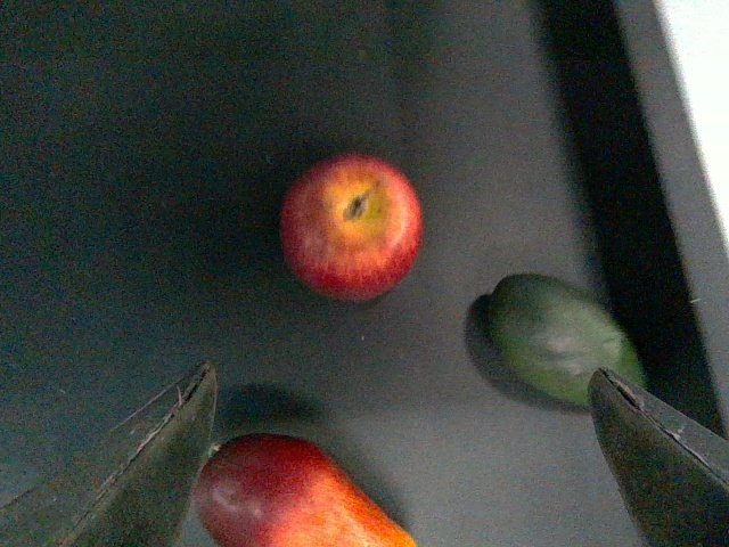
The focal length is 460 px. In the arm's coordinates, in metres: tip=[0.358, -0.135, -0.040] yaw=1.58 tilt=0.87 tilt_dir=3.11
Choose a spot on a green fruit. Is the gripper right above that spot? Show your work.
Green fruit: pixel (560, 339)
Spot straight below the gripper: (359, 419)
Gap right in the image ≈ 0.100 m
Gap up in the image ≈ 0.039 m
Image right, in the arm's axes = (cos(yaw), sin(yaw)) = (cos(1.58), sin(1.58)) = (-0.009, 1.000)
Image up, in the arm's axes = (-sin(yaw), cos(yaw)) = (-1.000, -0.009)
Move = gap right · image right + gap up · image up = 0.100 · (-0.009, 1.000) + 0.039 · (-1.000, -0.009) = (-0.040, 0.100) m
Target = tip + move = (0.358, -0.135) + (-0.040, 0.100) = (0.318, -0.035) m
Distance to move = √((-0.040)² + 0.100²) = 0.108 m
Lined up (within 0.02 m)? 0.108 ≥ 0.02, so no
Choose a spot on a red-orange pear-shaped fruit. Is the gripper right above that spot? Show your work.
Red-orange pear-shaped fruit: pixel (292, 496)
Spot straight below the gripper: (359, 419)
Gap right in the image ≈ -0.032 m
Gap up in the image ≈ -0.037 m
Image right, in the arm's axes = (cos(yaw), sin(yaw)) = (cos(1.58), sin(1.58)) = (-0.009, 1.000)
Image up, in the arm's axes = (-sin(yaw), cos(yaw)) = (-1.000, -0.009)
Move = gap right · image right + gap up · image up = -0.032 · (-0.009, 1.000) + (-0.037) · (-1.000, -0.009) = (0.037, -0.032) m
Target = tip + move = (0.358, -0.135) + (0.037, -0.032) = (0.395, -0.167) m
Distance to move = √(0.037² + (-0.032)²) = 0.049 m
Lined up (within 0.02 m)? 0.049 ≥ 0.02, so no
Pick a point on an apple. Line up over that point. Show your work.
Apple: pixel (350, 226)
Spot straight below the gripper: (359, 419)
Gap right in the image ≈ -0.010 m
Gap up in the image ≈ 0.085 m
Image right, in the arm's axes = (cos(yaw), sin(yaw)) = (cos(1.58), sin(1.58)) = (-0.009, 1.000)
Image up, in the arm's axes = (-sin(yaw), cos(yaw)) = (-1.000, -0.009)
Move = gap right · image right + gap up · image up = -0.010 · (-0.009, 1.000) + 0.085 · (-1.000, -0.009) = (-0.085, -0.011) m
Target = tip + move = (0.358, -0.135) + (-0.085, -0.011) = (0.273, -0.146) m
Distance to move = √((-0.085)² + (-0.011)²) = 0.086 m
Already lined up (within 0.02 m)? 0.086 ≥ 0.02, so no
